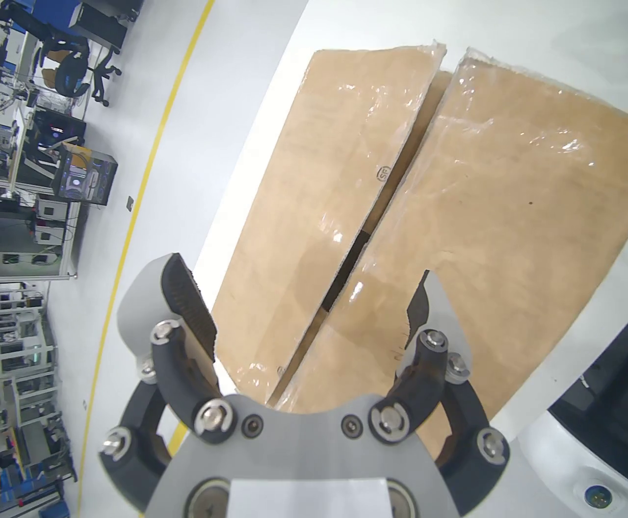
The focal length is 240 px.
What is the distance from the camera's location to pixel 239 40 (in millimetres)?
1410

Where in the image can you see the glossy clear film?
(344, 98)

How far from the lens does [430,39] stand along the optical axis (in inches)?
11.21

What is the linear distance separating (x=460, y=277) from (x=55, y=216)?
354.9 centimetres

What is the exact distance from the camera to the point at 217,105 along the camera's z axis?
4.879 feet

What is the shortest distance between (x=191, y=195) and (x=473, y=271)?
173.9 cm

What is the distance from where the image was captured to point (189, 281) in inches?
4.43

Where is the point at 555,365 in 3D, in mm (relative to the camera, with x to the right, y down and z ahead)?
(262, 109, 224)

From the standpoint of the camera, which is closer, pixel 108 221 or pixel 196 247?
pixel 196 247

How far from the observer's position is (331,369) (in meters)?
0.210

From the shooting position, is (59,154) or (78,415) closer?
(59,154)

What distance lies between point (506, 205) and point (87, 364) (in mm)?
3731

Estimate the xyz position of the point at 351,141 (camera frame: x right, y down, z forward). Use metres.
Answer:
(0.039, -0.103, 0.200)

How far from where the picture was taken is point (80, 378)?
8.666ft

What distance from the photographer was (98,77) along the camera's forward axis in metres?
2.292

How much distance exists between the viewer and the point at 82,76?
2.179m

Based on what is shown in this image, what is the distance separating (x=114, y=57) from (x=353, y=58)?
3846 mm
